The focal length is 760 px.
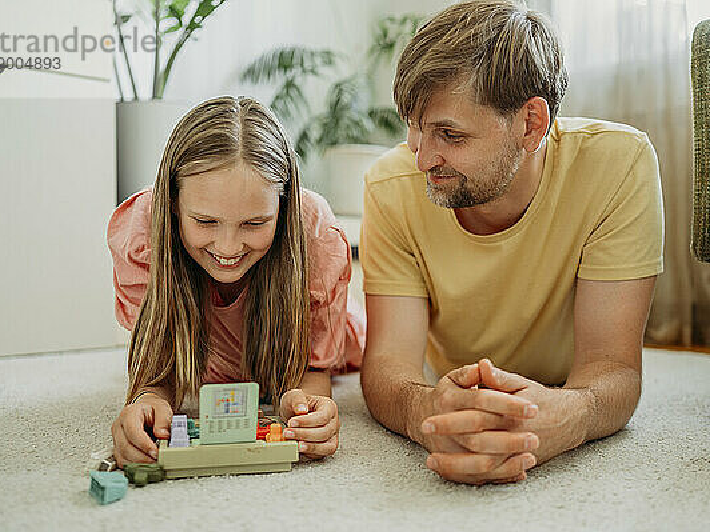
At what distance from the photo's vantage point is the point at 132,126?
199cm

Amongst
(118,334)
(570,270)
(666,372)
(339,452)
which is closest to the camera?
(339,452)

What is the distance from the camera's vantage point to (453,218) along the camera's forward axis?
1153 millimetres

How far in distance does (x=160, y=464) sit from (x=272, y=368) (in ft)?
1.05

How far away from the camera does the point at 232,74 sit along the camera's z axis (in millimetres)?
2678

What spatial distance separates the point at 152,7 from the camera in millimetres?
2194

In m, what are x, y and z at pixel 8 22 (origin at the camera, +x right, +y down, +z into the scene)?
(-0.79, -0.56, 1.75)

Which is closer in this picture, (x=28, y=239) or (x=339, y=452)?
(x=339, y=452)

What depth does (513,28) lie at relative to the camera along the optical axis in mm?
1030

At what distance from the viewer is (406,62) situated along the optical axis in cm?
102

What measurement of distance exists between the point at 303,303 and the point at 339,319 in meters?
0.10

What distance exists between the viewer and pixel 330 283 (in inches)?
45.9

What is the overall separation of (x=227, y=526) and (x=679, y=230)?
5.49 feet

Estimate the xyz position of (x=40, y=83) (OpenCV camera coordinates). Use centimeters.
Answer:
(-75, -43, 182)

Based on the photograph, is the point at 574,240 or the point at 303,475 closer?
the point at 303,475

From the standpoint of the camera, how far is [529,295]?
45.8 inches

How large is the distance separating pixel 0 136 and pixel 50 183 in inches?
5.8

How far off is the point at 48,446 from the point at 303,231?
0.45 meters

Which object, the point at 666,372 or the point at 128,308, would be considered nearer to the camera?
the point at 128,308

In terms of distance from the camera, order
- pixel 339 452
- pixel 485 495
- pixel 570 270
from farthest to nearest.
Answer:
pixel 570 270 > pixel 339 452 > pixel 485 495

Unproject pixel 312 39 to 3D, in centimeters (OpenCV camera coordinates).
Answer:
(-16, -85, 287)

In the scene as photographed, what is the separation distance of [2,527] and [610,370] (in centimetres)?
72

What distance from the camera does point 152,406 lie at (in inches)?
37.3
